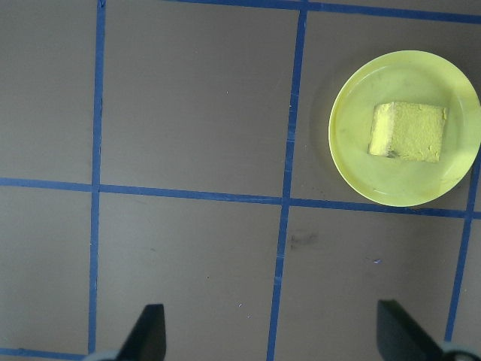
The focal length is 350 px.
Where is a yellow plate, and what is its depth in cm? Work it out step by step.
Pixel: (408, 75)
Endpoints: (404, 50), (404, 205)
Apparent size = 205 - 50 = 155 px
Physical size ≈ 18.4 cm
Depth = focal length × physical size / apparent size = 350 × 18.4 / 155 = 41.5 cm
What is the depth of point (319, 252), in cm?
45.4
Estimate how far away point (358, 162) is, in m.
0.434
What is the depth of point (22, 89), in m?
0.428
